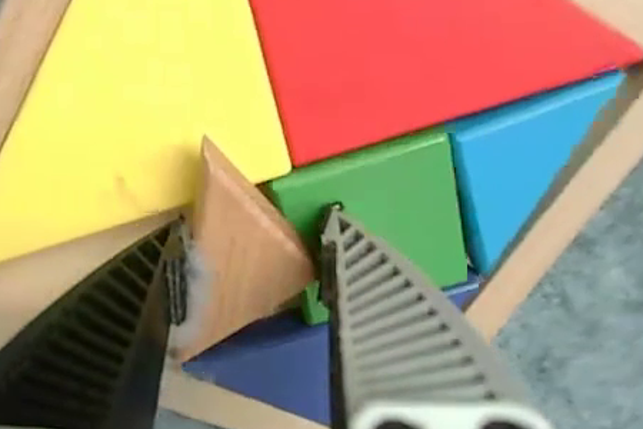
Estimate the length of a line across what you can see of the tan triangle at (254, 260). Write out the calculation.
True size ≈ 2.2 cm
Endpoints: (195, 251), (312, 270)
Size in the image = sqrt((312 - 195)^2 + (270 - 251)^2) = 119 px
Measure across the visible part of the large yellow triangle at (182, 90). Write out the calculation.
True size ≈ 4.4 cm
Endpoints: (57, 31), (285, 138)
Size in the image = sqrt((285 - 57)^2 + (138 - 31)^2) = 252 px
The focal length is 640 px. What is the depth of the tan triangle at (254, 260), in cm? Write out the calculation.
Depth = focal length * true size / size in the image = 640 * 2.2 / 119 = 11.8 cm
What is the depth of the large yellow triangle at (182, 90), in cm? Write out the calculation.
Depth = focal length * true size / size in the image = 640 * 4.4 / 252 = 11.2 cm
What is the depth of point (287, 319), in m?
0.138
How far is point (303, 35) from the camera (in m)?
0.111
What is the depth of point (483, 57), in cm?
11.6
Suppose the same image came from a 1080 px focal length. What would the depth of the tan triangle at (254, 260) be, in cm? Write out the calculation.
Depth = focal length * true size / size in the image = 1080 * 2.2 / 119 = 20.0 cm
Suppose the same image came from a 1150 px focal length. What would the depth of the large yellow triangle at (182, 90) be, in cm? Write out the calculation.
Depth = focal length * true size / size in the image = 1150 * 4.4 / 252 = 20.1 cm
